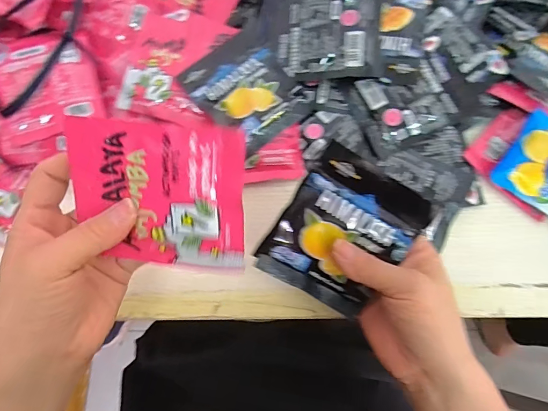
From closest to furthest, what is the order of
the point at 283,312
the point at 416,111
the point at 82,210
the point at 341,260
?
the point at 82,210 < the point at 341,260 < the point at 283,312 < the point at 416,111

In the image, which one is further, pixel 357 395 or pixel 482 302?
pixel 357 395

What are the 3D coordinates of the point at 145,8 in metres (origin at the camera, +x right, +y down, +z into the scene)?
(-0.130, -0.199, 0.366)

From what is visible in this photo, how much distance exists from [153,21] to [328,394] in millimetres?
404

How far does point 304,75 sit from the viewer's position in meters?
0.344

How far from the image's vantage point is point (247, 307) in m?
0.307

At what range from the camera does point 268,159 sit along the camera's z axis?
344 millimetres

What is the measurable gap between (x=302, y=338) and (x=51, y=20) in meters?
0.398

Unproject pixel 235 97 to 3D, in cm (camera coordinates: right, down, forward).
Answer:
(-3.5, -10.0, 33.6)

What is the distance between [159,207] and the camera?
0.210 meters

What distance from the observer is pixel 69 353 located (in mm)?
209

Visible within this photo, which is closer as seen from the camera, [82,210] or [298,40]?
[82,210]

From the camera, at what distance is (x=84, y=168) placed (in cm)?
21.4

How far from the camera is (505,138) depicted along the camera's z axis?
0.347m

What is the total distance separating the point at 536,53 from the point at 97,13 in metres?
0.436

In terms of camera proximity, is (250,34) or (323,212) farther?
(250,34)

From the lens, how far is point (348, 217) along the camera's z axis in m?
0.252

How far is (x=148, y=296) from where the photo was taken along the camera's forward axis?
0.313m

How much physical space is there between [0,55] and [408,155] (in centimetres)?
39.3

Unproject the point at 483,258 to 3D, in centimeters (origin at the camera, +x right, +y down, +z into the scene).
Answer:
(18.5, 4.7, 32.0)

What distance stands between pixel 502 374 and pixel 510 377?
18 mm

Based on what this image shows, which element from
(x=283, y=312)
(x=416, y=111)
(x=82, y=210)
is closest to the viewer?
(x=82, y=210)

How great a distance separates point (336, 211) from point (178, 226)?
10.6 centimetres
